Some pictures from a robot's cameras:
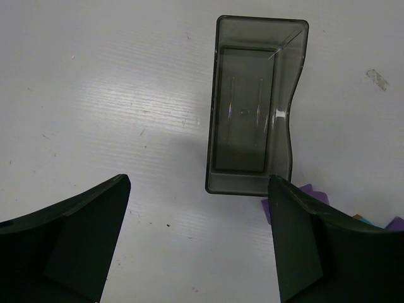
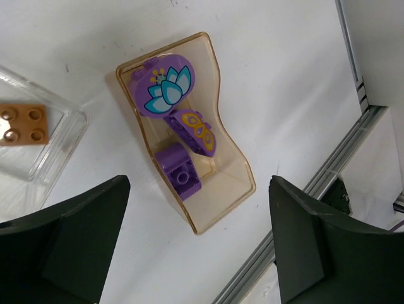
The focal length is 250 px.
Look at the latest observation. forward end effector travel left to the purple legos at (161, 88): 0.095 m
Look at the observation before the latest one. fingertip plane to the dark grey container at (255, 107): 0.141 m
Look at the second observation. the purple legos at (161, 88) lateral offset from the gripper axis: 0.029 m left
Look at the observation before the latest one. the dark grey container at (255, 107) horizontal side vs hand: Right
